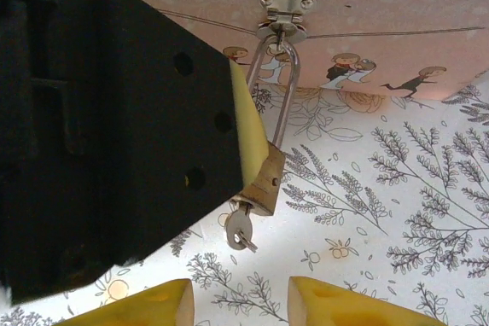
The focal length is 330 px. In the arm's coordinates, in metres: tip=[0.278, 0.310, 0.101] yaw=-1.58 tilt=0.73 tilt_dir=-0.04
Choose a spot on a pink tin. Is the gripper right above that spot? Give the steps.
Pink tin: pixel (389, 14)
Spot straight below the gripper: (235, 282)
Offset right in the image ≈ 0.064 m
Offset up in the image ≈ 0.107 m
Image right, in the arm's axes = (cos(yaw), sin(yaw)) = (cos(-1.58), sin(-1.58)) = (-0.009, -1.000)
Image up, in the arm's axes = (-sin(yaw), cos(yaw)) = (1.000, -0.009)
Move = offset right × image right + offset up × image up = 0.064 × (-0.009, -1.000) + 0.107 × (1.000, -0.009) = (0.106, -0.065) m
Target = tip + move = (0.278, 0.310) + (0.106, -0.065) = (0.384, 0.245) m
Distance to move = √(0.106² + (-0.065)²) = 0.124 m
Lined up (within 0.02 m)? 0.124 ≥ 0.02, so no
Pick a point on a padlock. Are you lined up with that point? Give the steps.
Padlock: pixel (264, 184)
Spot straight below the gripper: (235, 282)
Offset right in the image ≈ 0.010 m
Offset up in the image ≈ 0.037 m
Image right, in the arm's axes = (cos(yaw), sin(yaw)) = (cos(-1.58), sin(-1.58)) = (-0.009, -1.000)
Image up, in the arm's axes = (-sin(yaw), cos(yaw)) = (1.000, -0.009)
Move = offset right × image right + offset up × image up = 0.010 × (-0.009, -1.000) + 0.037 × (1.000, -0.009) = (0.037, -0.010) m
Target = tip + move = (0.278, 0.310) + (0.037, -0.010) = (0.315, 0.300) m
Distance to move = √(0.037² + (-0.010)²) = 0.038 m
Lined up (within 0.02 m)? 0.038 ≥ 0.02, so no
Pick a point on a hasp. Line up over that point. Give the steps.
Hasp: pixel (285, 2)
Spot straight below the gripper: (235, 282)
Offset right in the image ≈ 0.021 m
Offset up in the image ≈ 0.109 m
Image right, in the arm's axes = (cos(yaw), sin(yaw)) = (cos(-1.58), sin(-1.58)) = (-0.009, -1.000)
Image up, in the arm's axes = (-sin(yaw), cos(yaw)) = (1.000, -0.009)
Move = offset right × image right + offset up × image up = 0.021 × (-0.009, -1.000) + 0.109 × (1.000, -0.009) = (0.109, -0.022) m
Target = tip + move = (0.278, 0.310) + (0.109, -0.022) = (0.387, 0.288) m
Distance to move = √(0.109² + (-0.022)²) = 0.111 m
Lined up to begin with (within 0.02 m)? 0.111 ≥ 0.02, so no
